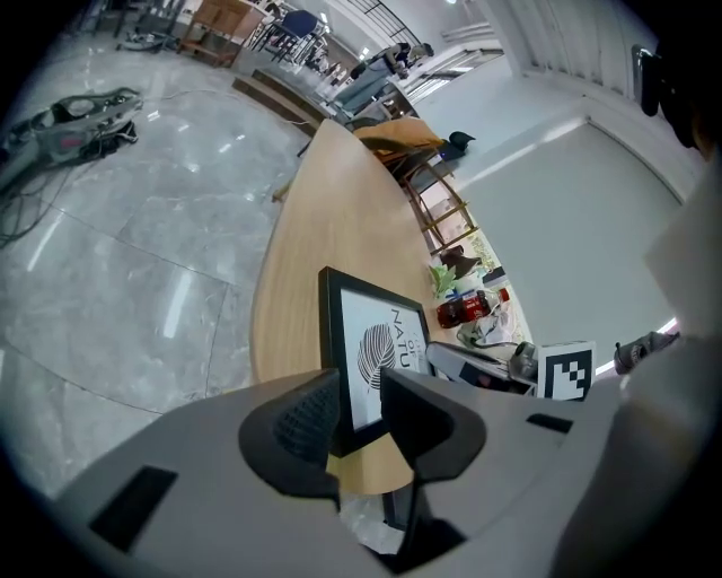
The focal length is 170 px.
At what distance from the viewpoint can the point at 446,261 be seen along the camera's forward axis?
3.662 feet

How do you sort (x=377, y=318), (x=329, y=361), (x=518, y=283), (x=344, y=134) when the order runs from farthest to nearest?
(x=518, y=283) > (x=344, y=134) > (x=377, y=318) > (x=329, y=361)

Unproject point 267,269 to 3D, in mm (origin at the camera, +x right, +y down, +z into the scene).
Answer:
(-71, -13, 125)

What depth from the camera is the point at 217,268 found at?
478 millimetres

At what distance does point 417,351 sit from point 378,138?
93.4cm

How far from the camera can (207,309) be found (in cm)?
41.7

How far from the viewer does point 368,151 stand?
0.634m

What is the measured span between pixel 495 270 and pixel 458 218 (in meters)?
0.515

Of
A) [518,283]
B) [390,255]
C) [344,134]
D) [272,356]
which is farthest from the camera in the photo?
[518,283]

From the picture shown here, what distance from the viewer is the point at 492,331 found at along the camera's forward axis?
0.806m

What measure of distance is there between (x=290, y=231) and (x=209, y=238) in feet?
1.877

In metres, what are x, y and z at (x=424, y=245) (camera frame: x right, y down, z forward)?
(0.235, -0.143, 0.583)

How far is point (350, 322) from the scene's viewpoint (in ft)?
0.501

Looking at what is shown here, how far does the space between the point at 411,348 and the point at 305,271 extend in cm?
16.8

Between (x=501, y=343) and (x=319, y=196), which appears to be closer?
(x=319, y=196)

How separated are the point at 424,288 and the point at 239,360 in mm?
561

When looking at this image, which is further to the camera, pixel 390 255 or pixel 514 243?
pixel 514 243

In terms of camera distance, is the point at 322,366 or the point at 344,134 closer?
the point at 322,366

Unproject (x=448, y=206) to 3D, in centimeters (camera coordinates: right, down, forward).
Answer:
(73.2, -65.1, 124.2)

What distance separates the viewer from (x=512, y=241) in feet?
3.296

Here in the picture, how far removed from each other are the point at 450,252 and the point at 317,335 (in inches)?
48.22

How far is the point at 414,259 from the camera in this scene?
420mm

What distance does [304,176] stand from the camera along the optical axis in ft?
0.687
